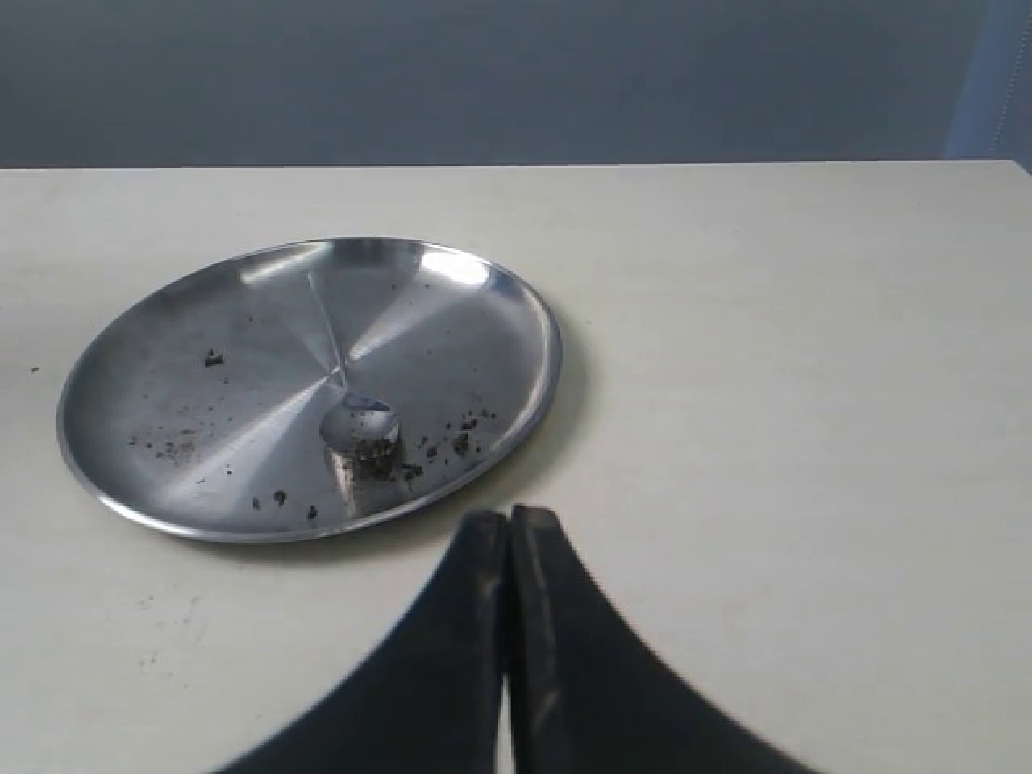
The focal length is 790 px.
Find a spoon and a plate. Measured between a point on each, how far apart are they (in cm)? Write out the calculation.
Spoon: at (360, 428), depth ≈ 38.2 cm
Plate: at (191, 410), depth ≈ 40.7 cm
Difference in the image plane ≈ 9.1 cm
Depth difference = 40.7 - 38.2 = 2.5 cm
Total distance = √(difference in the image plane² + depth difference²) = √(9.1² + 2.5²) = 9.4 cm
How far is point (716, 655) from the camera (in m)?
0.29
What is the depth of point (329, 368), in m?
0.43
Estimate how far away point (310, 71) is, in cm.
82.1
